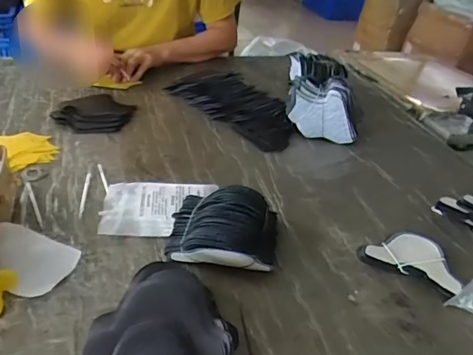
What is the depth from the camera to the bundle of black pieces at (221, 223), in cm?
58.1
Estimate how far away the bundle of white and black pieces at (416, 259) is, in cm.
63.4
